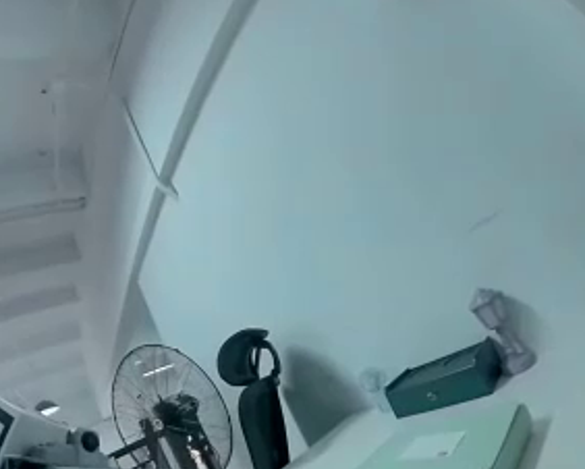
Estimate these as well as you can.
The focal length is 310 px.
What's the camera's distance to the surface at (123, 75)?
Approx. 6.1 ft
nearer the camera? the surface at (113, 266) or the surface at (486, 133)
The surface at (486, 133)
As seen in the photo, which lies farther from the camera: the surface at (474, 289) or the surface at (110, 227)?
The surface at (110, 227)
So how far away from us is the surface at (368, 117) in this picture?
Approx. 2.7 ft
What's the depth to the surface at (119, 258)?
Approx. 7.4 ft
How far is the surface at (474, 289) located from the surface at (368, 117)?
Approx. 1.6 ft
